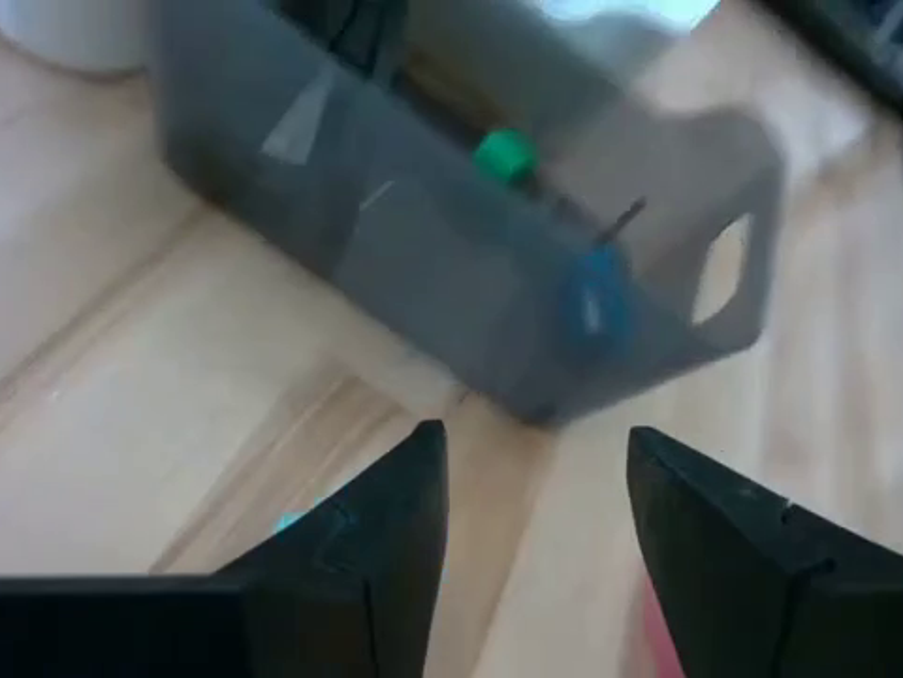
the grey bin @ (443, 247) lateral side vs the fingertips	left
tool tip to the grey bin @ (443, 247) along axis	7.3 centimetres
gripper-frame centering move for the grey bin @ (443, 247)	left by 2.2 centimetres, then up by 2.3 centimetres
